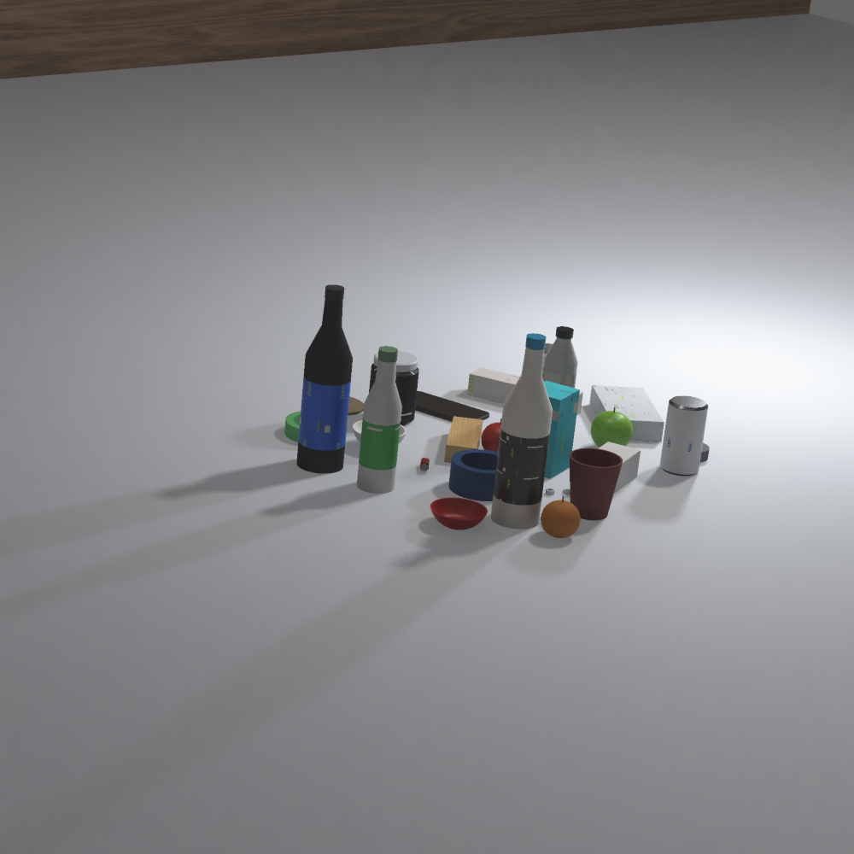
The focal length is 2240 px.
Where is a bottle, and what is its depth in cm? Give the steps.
Pixel: (325, 392)
Opposite edges: (319, 472), (335, 284)
Size in pixels = sqrt((335 - 319)^2 + (472 - 284)^2) = 189 px
Actual size: about 30.8 cm
Distance from the camera = focal length * actual size / size in pixels = 2240 * 30.8 / 189 = 365.0 cm
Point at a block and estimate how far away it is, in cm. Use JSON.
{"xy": [463, 435], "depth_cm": 372.8}
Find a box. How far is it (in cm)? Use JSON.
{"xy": [630, 407], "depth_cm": 392.5}
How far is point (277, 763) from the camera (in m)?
2.687
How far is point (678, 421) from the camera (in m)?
3.703
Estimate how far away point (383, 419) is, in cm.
349.0
